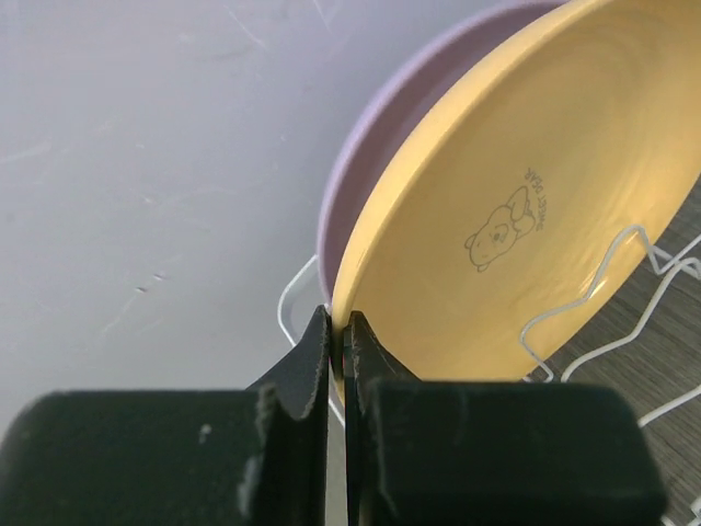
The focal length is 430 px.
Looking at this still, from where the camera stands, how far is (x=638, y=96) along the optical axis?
161 mm

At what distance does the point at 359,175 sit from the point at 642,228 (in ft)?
0.46

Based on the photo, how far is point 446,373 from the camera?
0.20 m

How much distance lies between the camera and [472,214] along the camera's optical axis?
15.9 centimetres

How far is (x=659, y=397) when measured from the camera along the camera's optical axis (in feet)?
0.80

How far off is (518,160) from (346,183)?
0.07 meters

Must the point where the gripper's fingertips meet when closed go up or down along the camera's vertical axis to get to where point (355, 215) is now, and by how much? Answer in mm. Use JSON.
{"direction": "up", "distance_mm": 40}

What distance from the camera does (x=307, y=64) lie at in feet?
0.79

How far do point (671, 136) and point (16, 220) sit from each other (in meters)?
0.31

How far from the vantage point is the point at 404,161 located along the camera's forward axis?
0.372ft

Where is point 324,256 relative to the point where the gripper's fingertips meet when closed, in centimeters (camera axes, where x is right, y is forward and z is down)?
(-0.9, 4.7, -2.2)

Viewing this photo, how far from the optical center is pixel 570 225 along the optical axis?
0.19 metres

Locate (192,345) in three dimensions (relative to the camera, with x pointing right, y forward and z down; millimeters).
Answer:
(-121, 326, 61)

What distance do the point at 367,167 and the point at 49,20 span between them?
14.6 cm

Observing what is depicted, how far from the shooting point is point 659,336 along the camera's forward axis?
0.25 metres

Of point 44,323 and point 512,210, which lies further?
point 44,323

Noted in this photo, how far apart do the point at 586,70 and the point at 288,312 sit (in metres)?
0.27

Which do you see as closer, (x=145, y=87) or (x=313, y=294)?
(x=145, y=87)

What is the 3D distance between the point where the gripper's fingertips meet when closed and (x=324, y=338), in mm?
39

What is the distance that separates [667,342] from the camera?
0.25m

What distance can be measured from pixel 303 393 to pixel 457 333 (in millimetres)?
130

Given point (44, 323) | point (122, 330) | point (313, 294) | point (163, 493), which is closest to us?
point (163, 493)

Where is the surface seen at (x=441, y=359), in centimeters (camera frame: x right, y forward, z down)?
(4.1, 19.4, 4.3)

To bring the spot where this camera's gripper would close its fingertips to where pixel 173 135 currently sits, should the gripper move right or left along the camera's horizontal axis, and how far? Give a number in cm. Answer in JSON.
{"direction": "left", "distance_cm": 9.2}

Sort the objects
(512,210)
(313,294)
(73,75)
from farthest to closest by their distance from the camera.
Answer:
(313,294) > (73,75) > (512,210)

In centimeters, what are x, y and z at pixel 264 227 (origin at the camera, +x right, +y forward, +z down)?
(-5.9, 29.4, -2.6)
